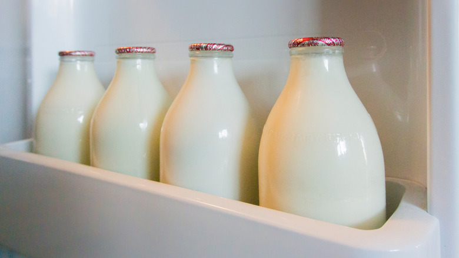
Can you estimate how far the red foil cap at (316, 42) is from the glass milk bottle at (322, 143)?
Approx. 6.7 centimeters.
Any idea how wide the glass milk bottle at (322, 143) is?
Approx. 7.9 centimeters.
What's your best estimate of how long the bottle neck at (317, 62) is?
Approx. 3.6 centimeters.
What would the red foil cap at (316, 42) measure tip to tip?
Approx. 3.7 centimeters.
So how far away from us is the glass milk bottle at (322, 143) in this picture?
Approx. 34.9 centimeters.
